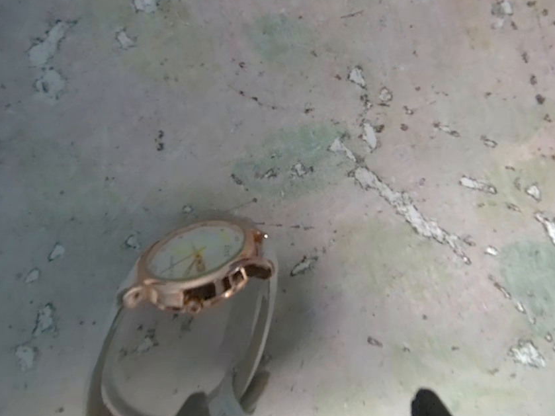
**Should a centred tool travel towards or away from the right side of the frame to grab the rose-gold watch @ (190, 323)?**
Away from.

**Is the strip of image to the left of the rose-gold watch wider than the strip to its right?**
No.

